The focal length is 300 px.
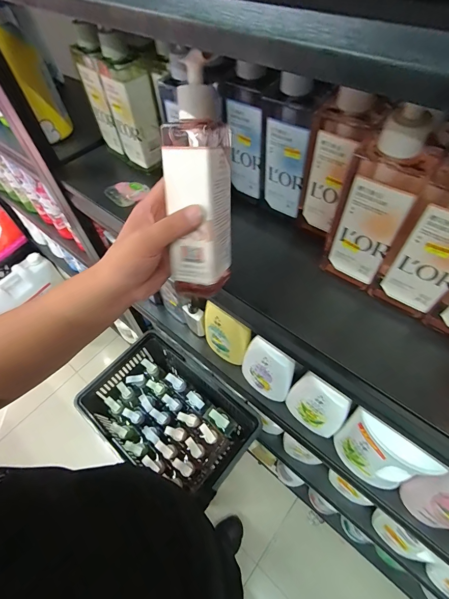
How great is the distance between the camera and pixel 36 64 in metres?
0.544

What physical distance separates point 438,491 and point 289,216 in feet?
1.457

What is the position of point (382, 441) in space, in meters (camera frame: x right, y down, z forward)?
(0.220, 0.199, 0.425)

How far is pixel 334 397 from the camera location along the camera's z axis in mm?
489

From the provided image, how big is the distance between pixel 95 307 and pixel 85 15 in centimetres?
25.6

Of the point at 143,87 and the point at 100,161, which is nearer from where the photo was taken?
the point at 143,87

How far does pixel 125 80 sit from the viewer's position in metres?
0.445

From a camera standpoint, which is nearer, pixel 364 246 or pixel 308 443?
pixel 364 246

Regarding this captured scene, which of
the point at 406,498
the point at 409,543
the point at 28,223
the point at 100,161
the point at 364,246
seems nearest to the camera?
the point at 364,246

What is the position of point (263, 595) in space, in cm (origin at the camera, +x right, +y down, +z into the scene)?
(21.3, 161.8, 166.2)

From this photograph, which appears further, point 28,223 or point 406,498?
point 28,223

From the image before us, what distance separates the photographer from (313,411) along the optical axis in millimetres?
545

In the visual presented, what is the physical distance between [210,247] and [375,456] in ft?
1.296

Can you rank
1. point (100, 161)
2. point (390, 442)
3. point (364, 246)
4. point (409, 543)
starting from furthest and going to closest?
point (409, 543), point (100, 161), point (390, 442), point (364, 246)

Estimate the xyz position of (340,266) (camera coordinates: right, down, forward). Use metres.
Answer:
(0.146, -0.042, 0.383)

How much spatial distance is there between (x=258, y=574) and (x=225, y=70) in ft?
7.542

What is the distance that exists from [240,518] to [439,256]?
1321 mm

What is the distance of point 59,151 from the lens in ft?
2.004

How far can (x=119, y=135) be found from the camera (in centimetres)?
53.7

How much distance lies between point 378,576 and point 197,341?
1399 mm

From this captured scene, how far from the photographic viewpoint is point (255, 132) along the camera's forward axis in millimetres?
402

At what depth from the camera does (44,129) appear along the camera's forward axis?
1.974 ft

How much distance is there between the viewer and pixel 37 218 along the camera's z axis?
1.065 metres
